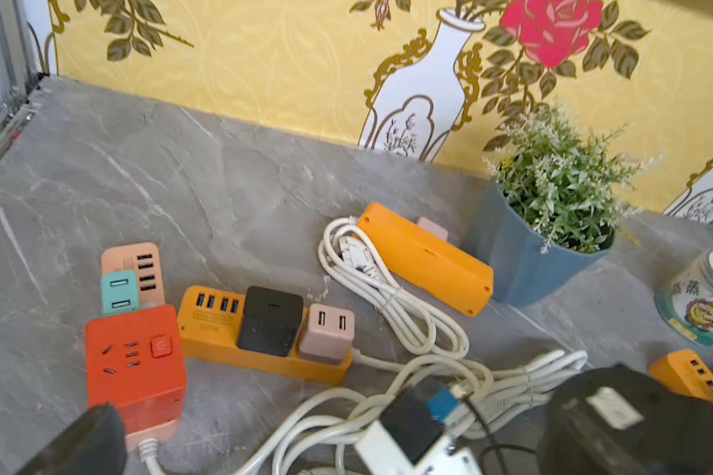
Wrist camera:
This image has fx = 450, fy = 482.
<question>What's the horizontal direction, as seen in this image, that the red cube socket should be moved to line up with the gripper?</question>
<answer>right</answer>
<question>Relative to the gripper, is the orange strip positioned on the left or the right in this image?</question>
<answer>left</answer>
